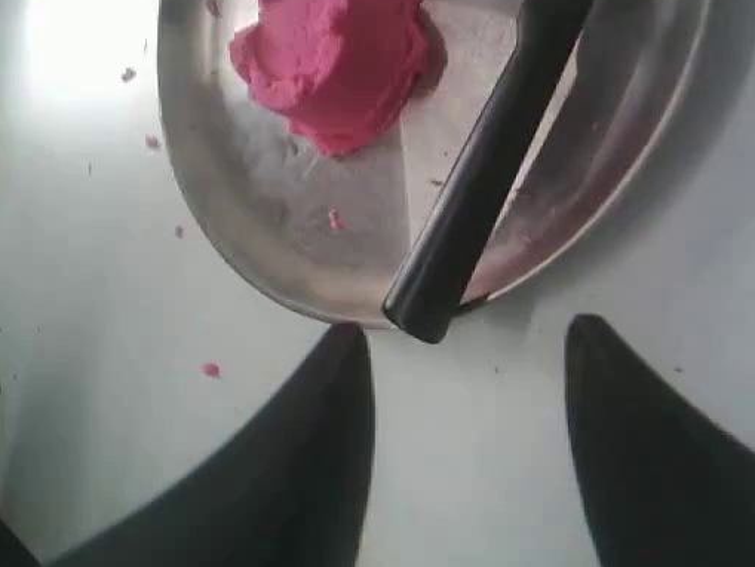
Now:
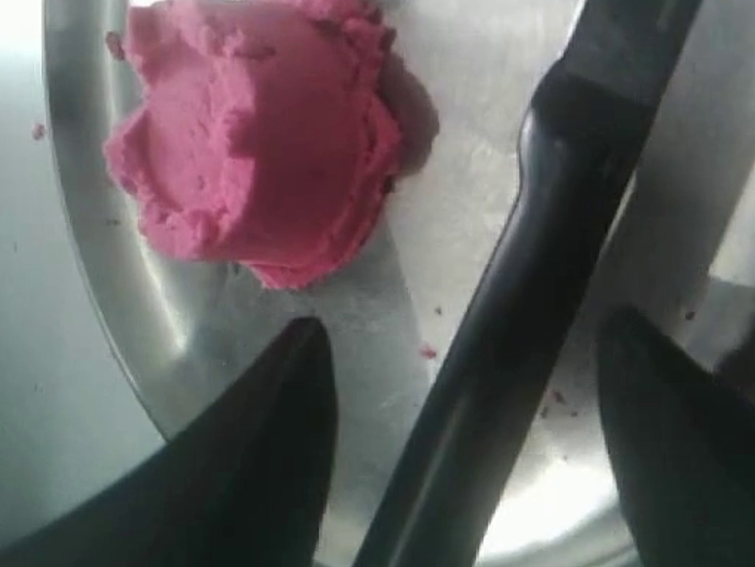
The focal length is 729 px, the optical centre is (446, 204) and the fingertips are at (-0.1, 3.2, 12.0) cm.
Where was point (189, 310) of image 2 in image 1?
[258, 178]
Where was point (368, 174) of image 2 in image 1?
[405, 68]
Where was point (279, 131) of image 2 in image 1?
[359, 25]
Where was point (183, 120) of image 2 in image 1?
[287, 26]
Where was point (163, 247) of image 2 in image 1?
[269, 102]
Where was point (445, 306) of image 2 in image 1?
[450, 149]
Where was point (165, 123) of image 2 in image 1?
[273, 30]
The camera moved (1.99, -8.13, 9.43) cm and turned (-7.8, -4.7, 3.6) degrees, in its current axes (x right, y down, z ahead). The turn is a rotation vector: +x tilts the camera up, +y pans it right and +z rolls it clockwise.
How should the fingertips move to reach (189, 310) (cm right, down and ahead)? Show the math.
In image 1: (258, 178)
Lens distortion: small
Corrected for the turn = (258, 178) rotated by (7.8, 4.7, -3.6) degrees = (314, 89)
Parallax in y = 89 - 310 = -221 px
Pixels from centre = 89 - 204 = -115 px
Depth = (focal length * move down - pixels from centre * move ahead) / parallax = (729 * (-8.13) - (-115) * 9.43) / (-221) = (-5926.77 - (-1084.45)) / (-221) = -4842.32 / (-221) = 21.9 cm
Right of the camera = (x - centre x) * depth / focal length = (189 - 446) * 21.9 / 729 = -7.7 cm
Down from the camera = (y - centre y) * depth / focal length = (310 - 204) * 21.9 / 729 = 3.2 cm
From the fingertips = (right, down, depth) - fingertips = (-7.7, 3.2, 21.9) - (-0.1, 3.2, 12.0) = (-7.6, 0.0, 9.9) cm
Between the fingers? no
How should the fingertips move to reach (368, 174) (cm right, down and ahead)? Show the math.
In image 1: (405, 68)
Lens distortion: small
Corrected for the turn = (405, 68) rotated by (7.8, 4.7, -3.6) degrees = (453, -37)
Parallax in y = -37 - 174 = -211 px
Pixels from centre = -37 - 204 = -241 px
Depth = (focal length * move down - pixels from centre * move ahead) / parallax = (729 * (-8.13) - (-241) * 9.43) / (-211) = (-5926.77 - (-2272.63)) / (-211) = -3654.14 / (-211) = 17.3 cm
Right of the camera = (x - centre x) * depth / focal length = (368 - 446) * 17.3 / 729 = -1.9 cm
Down from the camera = (y - centre y) * depth / focal length = (174 - 204) * 17.3 / 729 = -0.7 cm
From the fingertips = (right, down, depth) - fingertips = (-1.9, -0.7, 17.3) - (-0.1, 3.2, 12.0) = (-1.8, -3.9, 5.3) cm
Between the fingers? no
